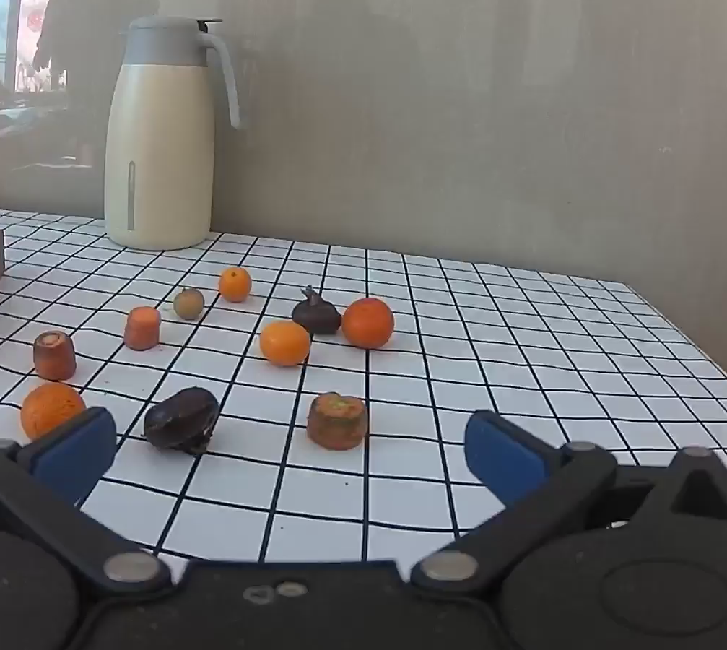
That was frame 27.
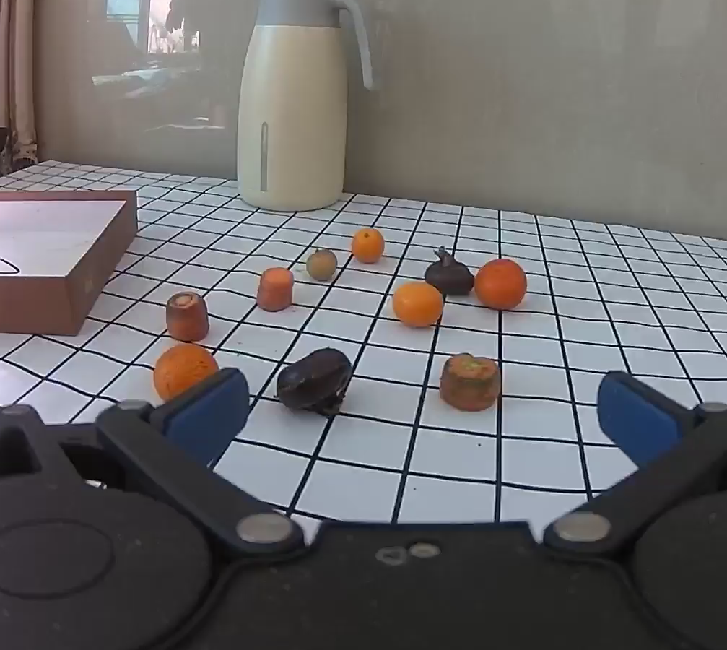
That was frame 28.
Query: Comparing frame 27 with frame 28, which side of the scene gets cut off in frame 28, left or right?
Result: right
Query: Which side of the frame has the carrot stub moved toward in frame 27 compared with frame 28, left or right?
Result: left
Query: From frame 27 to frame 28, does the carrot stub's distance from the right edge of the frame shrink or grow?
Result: shrink
